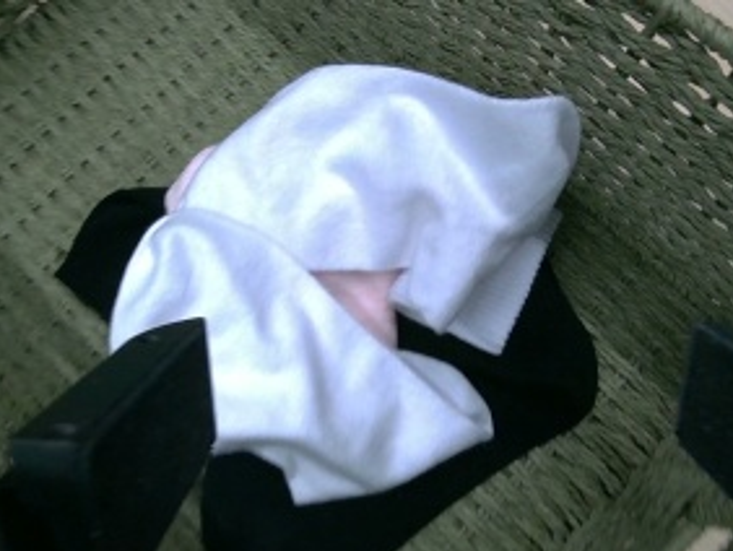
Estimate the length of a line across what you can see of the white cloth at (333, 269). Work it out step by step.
Physical size ≈ 15.5 cm
Endpoints: (274, 463), (396, 68)
Size in the image = √((396 - 274)² + (463 - 68)²) = 413 px
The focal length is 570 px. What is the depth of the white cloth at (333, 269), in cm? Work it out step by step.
Distance from the camera = focal length · physical size / size in the image = 570 · 15.5 / 413 = 21.4 cm
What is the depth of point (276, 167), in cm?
21.6
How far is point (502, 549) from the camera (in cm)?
23.2
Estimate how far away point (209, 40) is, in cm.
28.9
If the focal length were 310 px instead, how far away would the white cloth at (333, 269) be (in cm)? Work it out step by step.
Distance from the camera = focal length · physical size / size in the image = 310 · 15.5 / 413 = 11.6 cm
